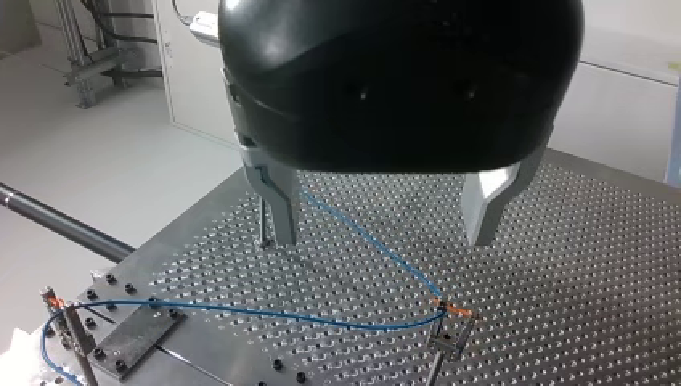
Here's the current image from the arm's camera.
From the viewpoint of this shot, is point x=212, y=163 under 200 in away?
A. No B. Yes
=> B
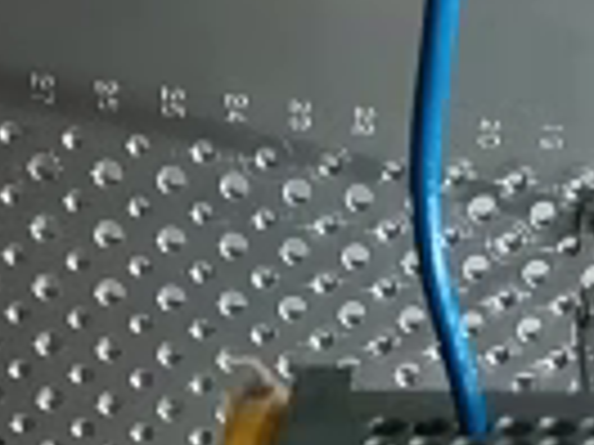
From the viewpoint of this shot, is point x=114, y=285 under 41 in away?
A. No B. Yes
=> B
